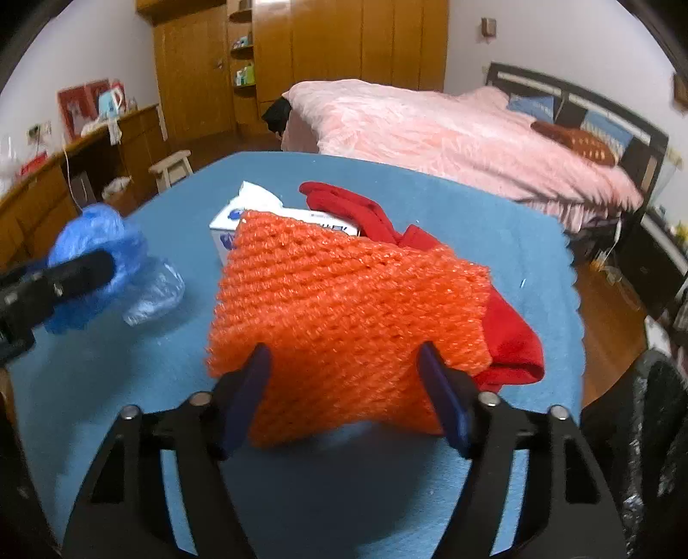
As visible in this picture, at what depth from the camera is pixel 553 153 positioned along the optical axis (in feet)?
1.999

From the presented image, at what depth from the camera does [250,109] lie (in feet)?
7.837

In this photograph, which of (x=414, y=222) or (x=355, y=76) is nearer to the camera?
(x=414, y=222)

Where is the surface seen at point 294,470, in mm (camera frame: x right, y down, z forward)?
(-26, 96, 109)

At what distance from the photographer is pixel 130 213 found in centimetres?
107.3

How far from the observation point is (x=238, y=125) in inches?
98.31

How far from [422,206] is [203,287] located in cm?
24.6

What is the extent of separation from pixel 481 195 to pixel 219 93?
3426 millimetres

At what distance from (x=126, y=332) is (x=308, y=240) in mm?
182

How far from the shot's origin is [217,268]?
214mm

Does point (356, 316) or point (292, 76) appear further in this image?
point (292, 76)

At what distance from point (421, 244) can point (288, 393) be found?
109mm

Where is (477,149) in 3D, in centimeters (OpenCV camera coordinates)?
(31.4, -31.7, 51.5)

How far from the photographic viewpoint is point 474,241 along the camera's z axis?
245 millimetres

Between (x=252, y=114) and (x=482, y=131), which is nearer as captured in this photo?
(x=482, y=131)

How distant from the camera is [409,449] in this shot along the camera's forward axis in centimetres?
11.7

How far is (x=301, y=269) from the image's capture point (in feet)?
0.381

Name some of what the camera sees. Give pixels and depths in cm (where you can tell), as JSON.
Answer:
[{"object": "orange netting", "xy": [344, 310], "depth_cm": 11.2}, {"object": "red cloth", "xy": [511, 339]}]
